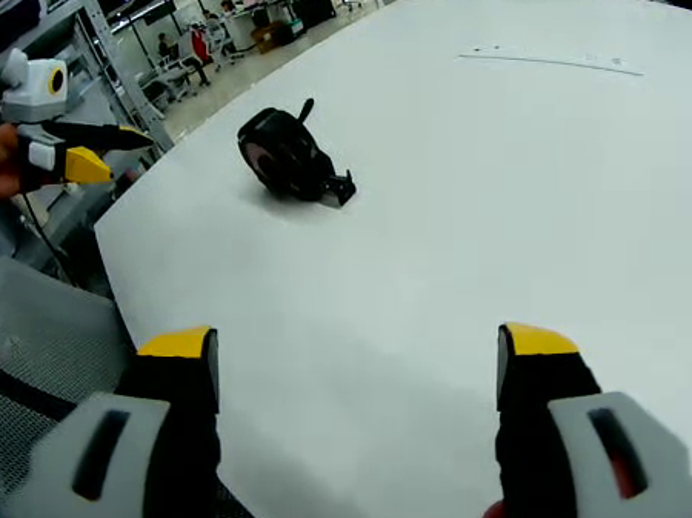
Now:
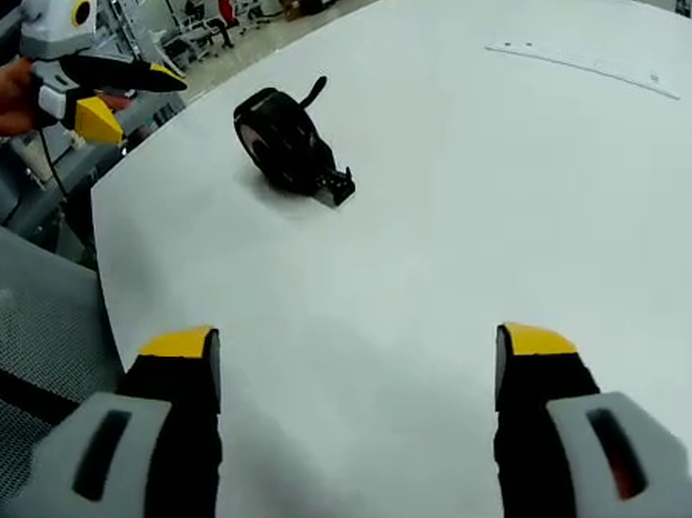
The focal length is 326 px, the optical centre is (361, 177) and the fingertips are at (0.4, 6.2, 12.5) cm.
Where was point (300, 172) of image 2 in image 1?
[304, 181]
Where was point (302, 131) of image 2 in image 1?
[305, 142]
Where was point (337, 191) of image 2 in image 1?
[340, 193]
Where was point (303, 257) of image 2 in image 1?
[308, 264]
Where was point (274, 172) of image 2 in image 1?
[279, 185]
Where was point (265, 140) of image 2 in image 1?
[271, 154]
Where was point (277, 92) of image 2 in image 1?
[277, 111]
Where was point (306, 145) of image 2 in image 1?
[309, 156]
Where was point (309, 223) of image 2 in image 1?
[314, 230]
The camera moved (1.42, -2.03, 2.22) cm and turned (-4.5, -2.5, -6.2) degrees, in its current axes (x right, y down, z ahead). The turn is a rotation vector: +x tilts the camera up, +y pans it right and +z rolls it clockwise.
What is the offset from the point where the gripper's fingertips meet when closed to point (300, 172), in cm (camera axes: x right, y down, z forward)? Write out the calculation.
Same point in image 1: (304, 181)
Lens distortion: small
Corrected for the turn = (304, 181) rotated by (4.5, 2.5, 6.2) degrees = (320, 150)
Parallax in y = 150 - 172 = -22 px
Pixels from centre = 150 - 177 = -27 px
Depth = (focal length · move down - pixels from centre · move ahead) / parallax = (326 · (-2.03) - (-27) · 2.22) / (-22) = (-661.78 - (-59.94)) / (-22) = -601.84 / (-22) = 27.4 cm
Right of the camera = (x - centre x) · depth / focal length = (300 - 361) · 27.4 / 326 = -5.1 cm
Down from the camera = (y - centre y) · depth / focal length = (172 - 177) · 27.4 / 326 = -0.4 cm
Offset = (right, down, depth) - fingertips = (-5.1, -0.4, 27.4) - (0.4, 6.2, 12.5) = (-5.5, -6.6, 14.9) cm
Would the fingertips close on that exact spot? no
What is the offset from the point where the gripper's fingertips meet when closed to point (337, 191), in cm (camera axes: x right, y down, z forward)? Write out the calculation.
Same point in image 1: (340, 193)
Lens distortion: small
Corrected for the turn = (340, 193) rotated by (4.5, 2.5, 6.2) degrees = (354, 166)
Parallax in y = 166 - 191 = -25 px
Pixels from centre = 166 - 177 = -11 px
Depth = (focal length · move down - pixels from centre · move ahead) / parallax = (326 · (-2.03) - (-11) · 2.22) / (-25) = (-661.78 - (-24.42)) / (-25) = -637.36 / (-25) = 25.5 cm
Right of the camera = (x - centre x) · depth / focal length = (337 - 361) · 25.5 / 326 = -1.9 cm
Down from the camera = (y - centre y) · depth / focal length = (191 - 177) · 25.5 / 326 = 1.1 cm
Offset = (right, down, depth) - fingertips = (-1.9, 1.1, 25.5) - (0.4, 6.2, 12.5) = (-2.3, -5.1, 13.0) cm
Would the fingertips close on that exact spot? no
